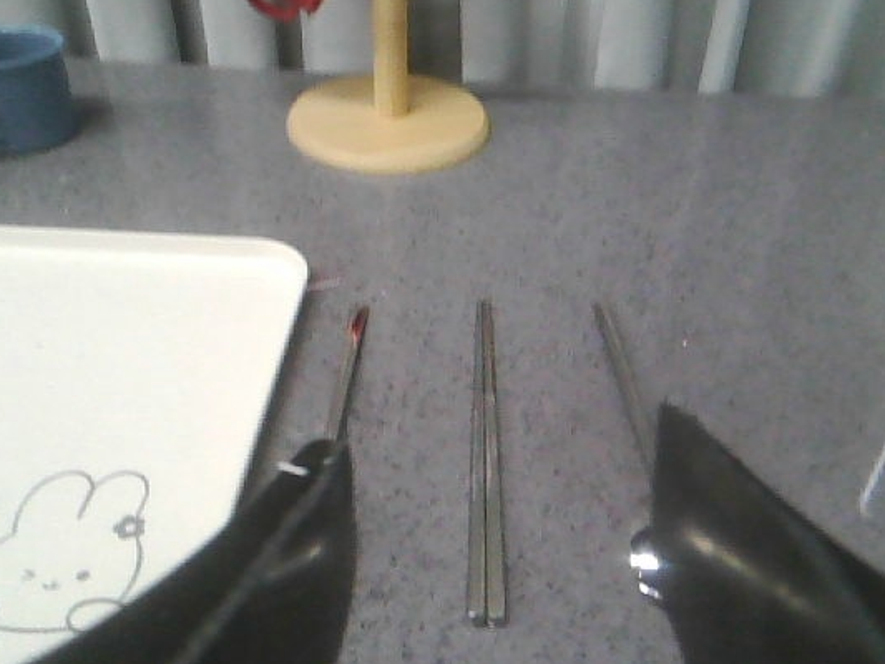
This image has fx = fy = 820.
Tell me how much farther the gripper must advance to line up with the white plate at column 125, row 351. [inches] Just the number.
10.3
From the wrist camera, does the white plate at column 125, row 351 show up left or right of the gripper?
left
